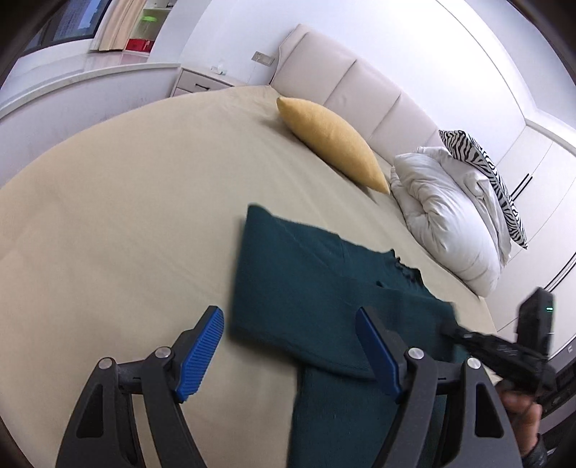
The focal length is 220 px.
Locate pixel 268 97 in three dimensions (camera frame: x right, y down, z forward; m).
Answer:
(-0.105, -0.746, 0.908)

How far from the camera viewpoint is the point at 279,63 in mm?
1224

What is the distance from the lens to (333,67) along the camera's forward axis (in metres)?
1.176

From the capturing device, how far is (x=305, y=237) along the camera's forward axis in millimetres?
273

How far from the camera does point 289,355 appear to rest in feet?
0.539

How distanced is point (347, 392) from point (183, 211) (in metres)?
0.230

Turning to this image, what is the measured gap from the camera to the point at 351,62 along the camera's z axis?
3.722ft

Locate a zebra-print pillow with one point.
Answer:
[482,162]

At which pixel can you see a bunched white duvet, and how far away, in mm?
[443, 209], 550 mm

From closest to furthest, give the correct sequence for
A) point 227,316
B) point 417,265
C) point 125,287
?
point 125,287 < point 227,316 < point 417,265

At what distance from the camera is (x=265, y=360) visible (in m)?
0.154

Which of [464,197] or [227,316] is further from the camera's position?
[464,197]

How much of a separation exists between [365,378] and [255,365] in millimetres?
100

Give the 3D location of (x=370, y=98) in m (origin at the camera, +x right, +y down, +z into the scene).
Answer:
(0.604, -1.107, 1.280)

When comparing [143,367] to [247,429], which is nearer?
[143,367]

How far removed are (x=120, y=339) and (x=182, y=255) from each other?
89 millimetres

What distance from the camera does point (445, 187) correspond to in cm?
58.7

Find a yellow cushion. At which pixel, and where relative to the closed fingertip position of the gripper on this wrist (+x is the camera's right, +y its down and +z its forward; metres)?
(335, 144), offset (0.126, -0.318, 0.418)

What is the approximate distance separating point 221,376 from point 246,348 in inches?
1.22

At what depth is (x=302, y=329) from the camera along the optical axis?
17.7cm
